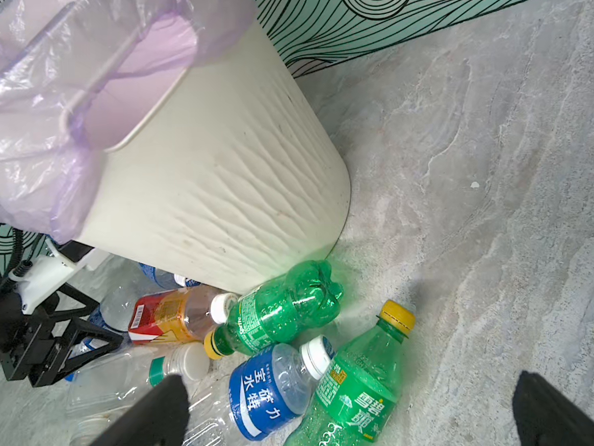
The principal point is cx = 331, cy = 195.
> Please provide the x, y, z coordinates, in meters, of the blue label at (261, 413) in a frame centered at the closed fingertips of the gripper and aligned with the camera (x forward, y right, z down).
(0.196, -0.072, 0.120)
